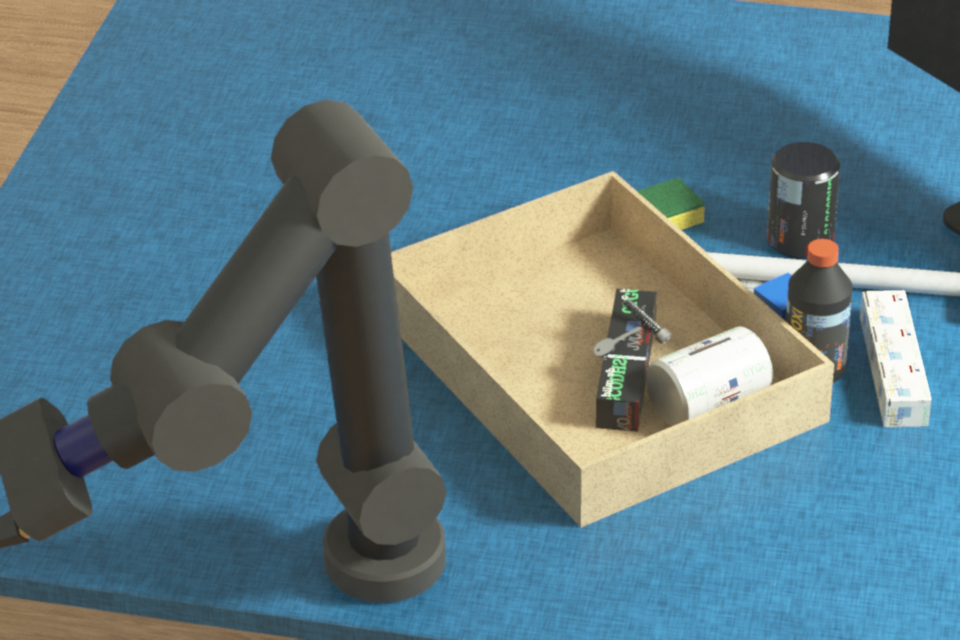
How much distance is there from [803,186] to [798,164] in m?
0.028

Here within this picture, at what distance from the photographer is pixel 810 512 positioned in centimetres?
260.4

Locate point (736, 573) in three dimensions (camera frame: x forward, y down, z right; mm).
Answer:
(2538, 241, 244)

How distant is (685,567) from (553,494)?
0.524 feet

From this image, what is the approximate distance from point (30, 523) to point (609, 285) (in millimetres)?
878

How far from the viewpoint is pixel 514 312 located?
2.858 metres

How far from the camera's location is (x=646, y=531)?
258.6 centimetres

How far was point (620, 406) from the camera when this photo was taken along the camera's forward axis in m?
2.681

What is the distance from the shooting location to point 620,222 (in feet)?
9.682

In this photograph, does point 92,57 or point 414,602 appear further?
point 92,57

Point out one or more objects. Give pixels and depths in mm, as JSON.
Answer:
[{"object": "bolt", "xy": [648, 322], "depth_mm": 2761}, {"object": "can", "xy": [708, 375], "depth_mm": 2666}]

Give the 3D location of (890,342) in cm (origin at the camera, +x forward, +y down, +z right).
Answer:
(275.4, 2.3, 42.4)

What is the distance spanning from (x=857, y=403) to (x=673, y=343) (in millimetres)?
208

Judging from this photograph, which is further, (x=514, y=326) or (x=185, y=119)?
(x=185, y=119)

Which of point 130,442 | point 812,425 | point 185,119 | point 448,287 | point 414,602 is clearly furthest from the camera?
point 185,119

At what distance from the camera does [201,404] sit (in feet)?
7.149

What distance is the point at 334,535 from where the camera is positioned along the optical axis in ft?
8.322

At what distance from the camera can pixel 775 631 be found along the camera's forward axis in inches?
97.45
